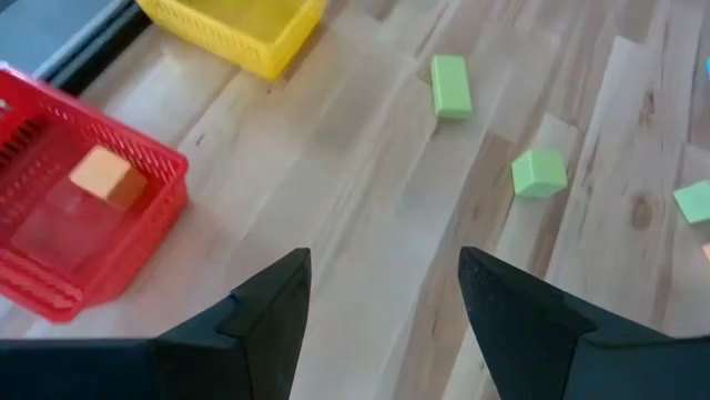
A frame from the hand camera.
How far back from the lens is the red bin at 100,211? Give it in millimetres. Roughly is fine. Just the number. 264
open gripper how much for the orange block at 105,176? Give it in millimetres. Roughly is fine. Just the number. 30
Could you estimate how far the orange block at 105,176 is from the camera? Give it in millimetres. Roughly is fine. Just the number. 241
